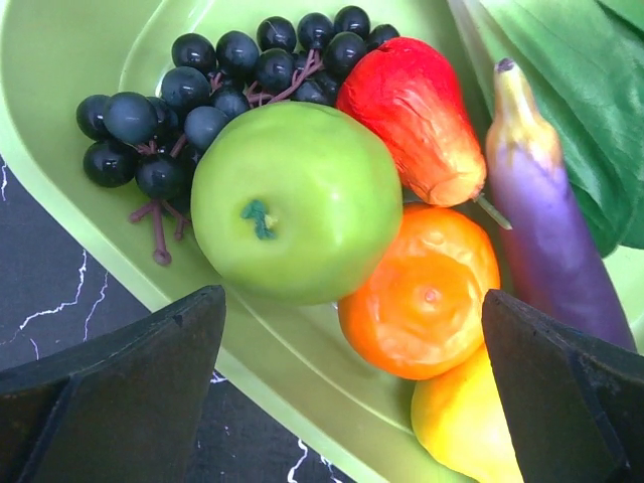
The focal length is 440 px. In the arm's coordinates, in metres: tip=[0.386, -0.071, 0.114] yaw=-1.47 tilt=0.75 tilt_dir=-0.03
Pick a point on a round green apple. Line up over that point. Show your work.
Round green apple: pixel (296, 190)
Where the gripper would land: (349, 293)
Gap right in the picture ≈ -0.018 m
Gap up in the picture ≈ 0.036 m
Picture right, in the arm's axes = (cos(yaw), sin(yaw)) = (cos(-1.47), sin(-1.47)) = (0.101, -0.995)
Picture up, in the arm's axes = (-sin(yaw), cos(yaw)) = (0.995, 0.101)
Move = gap right × picture right + gap up × picture up = -0.018 × (0.101, -0.995) + 0.036 × (0.995, 0.101) = (0.034, 0.022) m
New position = tip + move = (0.386, -0.071) + (0.034, 0.022) = (0.420, -0.049) m
Length of the move = √(0.034² + 0.022²) = 0.040 m
Lined up already (within 0.02 m)? 0.040 ≥ 0.02, so no
